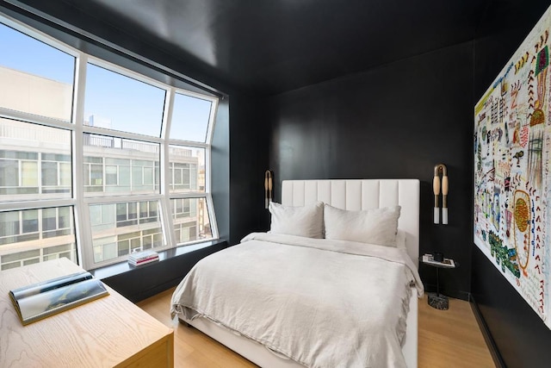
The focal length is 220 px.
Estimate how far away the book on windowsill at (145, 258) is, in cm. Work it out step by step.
Edges: (127, 262), (158, 253)
Physical size ≈ 37.3 cm
Size in pixels = √((158 − 127)² + (262 − 253)²) = 32 px
Depth = focal length × physical size ÷ size in pixels = 220 × 37.3 ÷ 32 = 256.4 cm
